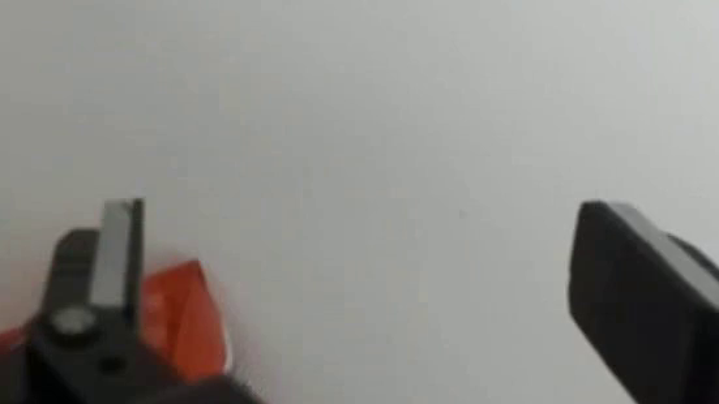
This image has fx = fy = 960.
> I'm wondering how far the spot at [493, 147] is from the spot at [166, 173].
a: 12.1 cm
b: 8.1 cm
b
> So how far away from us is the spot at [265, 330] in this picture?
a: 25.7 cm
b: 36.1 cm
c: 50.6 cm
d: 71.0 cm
a
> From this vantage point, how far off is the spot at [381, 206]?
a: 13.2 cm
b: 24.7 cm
b
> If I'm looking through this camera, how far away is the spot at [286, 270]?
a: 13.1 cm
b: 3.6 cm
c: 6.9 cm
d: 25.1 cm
d
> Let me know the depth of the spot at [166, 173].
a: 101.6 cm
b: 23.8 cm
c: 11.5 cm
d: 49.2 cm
b
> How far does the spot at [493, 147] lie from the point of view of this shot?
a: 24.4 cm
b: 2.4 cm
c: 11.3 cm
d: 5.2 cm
a
